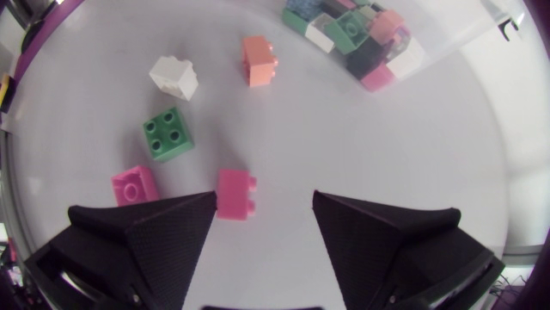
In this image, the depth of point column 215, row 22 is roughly 7.1 in.
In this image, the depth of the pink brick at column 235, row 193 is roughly 4.5 in.
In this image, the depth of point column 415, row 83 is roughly 7.7 in.
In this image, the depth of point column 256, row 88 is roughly 6.5 in.
